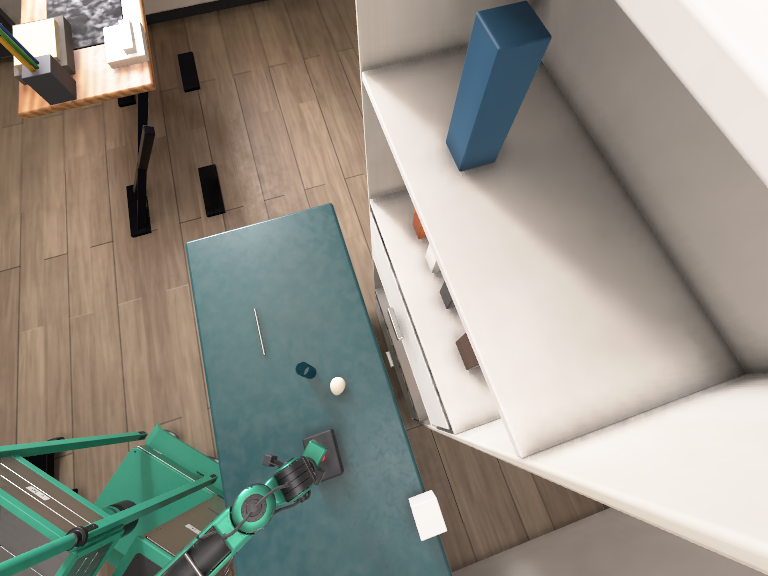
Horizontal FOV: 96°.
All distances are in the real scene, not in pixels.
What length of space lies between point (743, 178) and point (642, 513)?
1.230ft

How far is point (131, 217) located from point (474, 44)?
255.8 centimetres

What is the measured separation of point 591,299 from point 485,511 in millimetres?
1697

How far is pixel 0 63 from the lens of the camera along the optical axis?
2.717m

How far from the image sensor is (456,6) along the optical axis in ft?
1.769

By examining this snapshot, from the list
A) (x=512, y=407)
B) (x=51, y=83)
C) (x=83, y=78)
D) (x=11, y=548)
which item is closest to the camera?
(x=512, y=407)

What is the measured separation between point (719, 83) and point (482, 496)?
2020mm

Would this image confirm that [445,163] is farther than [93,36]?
No

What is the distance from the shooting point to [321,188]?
7.700 feet

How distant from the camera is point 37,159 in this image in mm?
2416

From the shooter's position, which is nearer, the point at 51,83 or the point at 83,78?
the point at 51,83

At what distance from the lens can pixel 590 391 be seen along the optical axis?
417 mm

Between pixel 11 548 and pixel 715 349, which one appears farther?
pixel 11 548

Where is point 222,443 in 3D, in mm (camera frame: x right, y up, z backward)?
(-536, -517, -1146)

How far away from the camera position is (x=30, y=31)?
1662mm

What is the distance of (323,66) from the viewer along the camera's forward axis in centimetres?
272.1

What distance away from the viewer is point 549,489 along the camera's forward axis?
5.766ft

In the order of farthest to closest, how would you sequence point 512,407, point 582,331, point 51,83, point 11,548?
1. point 51,83
2. point 11,548
3. point 582,331
4. point 512,407

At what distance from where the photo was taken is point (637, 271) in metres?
0.469

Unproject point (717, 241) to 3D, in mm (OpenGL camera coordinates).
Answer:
(399, 56, -413)

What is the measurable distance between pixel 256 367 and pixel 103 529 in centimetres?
55.8

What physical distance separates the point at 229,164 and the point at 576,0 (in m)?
2.386

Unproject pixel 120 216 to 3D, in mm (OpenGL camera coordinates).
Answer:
(-1734, 470, -2269)
